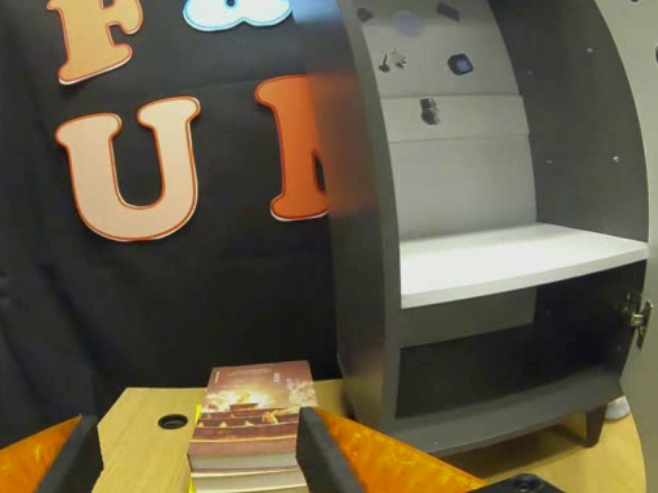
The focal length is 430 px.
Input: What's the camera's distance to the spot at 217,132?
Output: approx. 76.9 centimetres
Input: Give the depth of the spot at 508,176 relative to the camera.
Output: approx. 67.9 centimetres
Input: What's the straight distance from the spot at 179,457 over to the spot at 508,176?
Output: approx. 75.1 centimetres
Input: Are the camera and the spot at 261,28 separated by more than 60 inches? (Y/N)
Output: N
